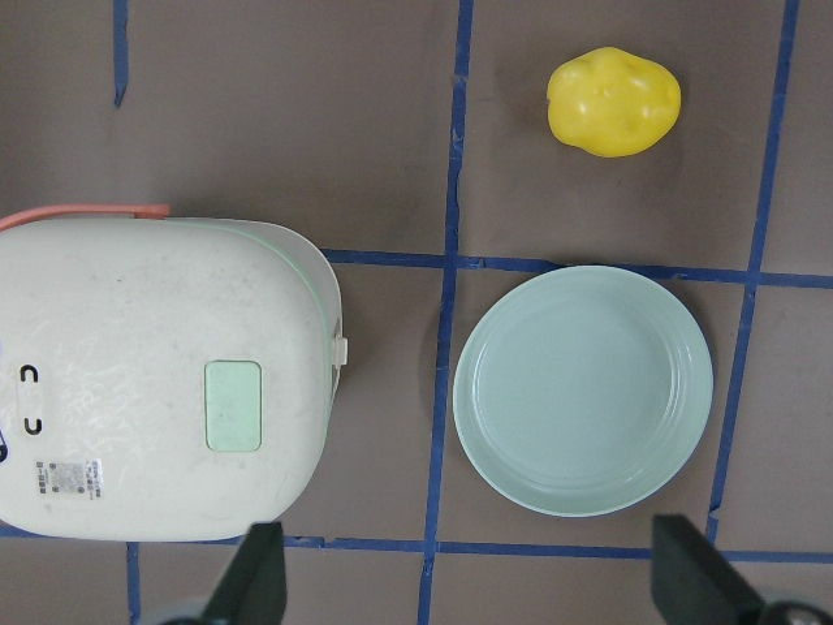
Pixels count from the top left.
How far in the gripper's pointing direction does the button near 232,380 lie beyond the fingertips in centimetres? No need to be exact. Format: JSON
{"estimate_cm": 12}
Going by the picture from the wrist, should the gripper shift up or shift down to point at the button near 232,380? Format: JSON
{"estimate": "up"}
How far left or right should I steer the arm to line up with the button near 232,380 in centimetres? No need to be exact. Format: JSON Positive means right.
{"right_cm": -10}
